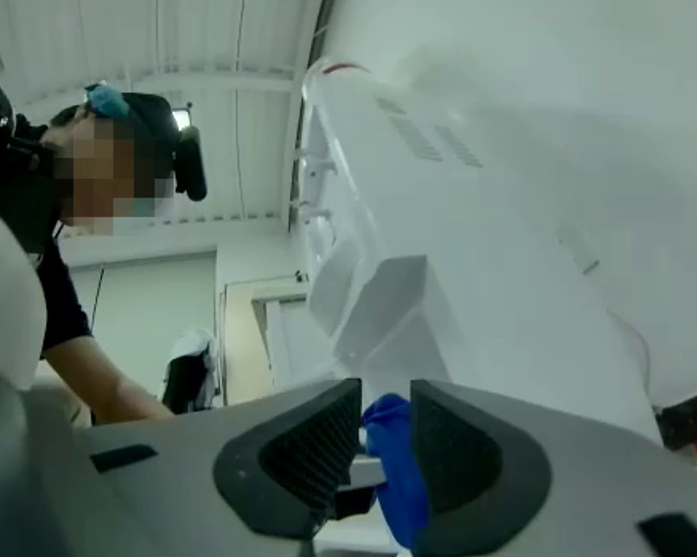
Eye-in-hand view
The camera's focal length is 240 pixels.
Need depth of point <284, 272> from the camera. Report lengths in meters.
2.827 m
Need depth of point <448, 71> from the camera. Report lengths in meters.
0.480 m
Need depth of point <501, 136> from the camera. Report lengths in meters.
0.389 m
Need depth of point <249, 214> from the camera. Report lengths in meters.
3.169 m
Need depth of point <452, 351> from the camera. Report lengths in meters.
0.163 m
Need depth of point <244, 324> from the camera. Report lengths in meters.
2.127 m
